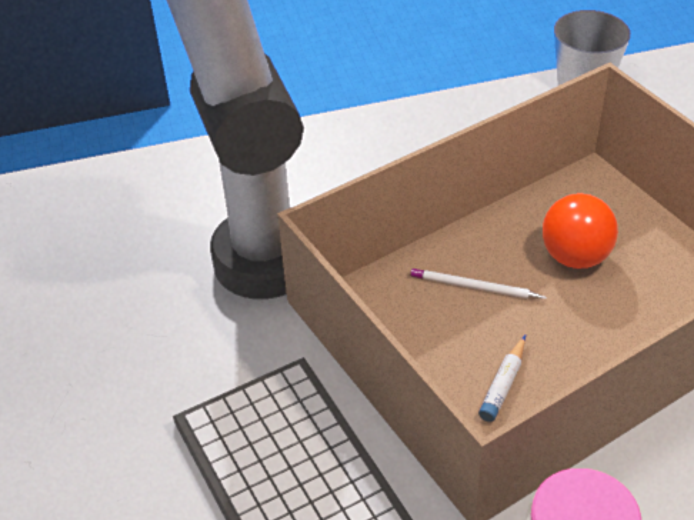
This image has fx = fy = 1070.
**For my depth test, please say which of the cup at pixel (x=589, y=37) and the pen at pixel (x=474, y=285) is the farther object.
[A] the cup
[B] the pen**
A

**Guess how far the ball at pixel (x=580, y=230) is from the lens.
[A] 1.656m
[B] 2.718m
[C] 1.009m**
C

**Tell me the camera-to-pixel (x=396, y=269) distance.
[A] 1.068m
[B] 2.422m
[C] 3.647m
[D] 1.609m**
A

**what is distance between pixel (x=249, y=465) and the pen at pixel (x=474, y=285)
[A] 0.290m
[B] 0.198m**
A

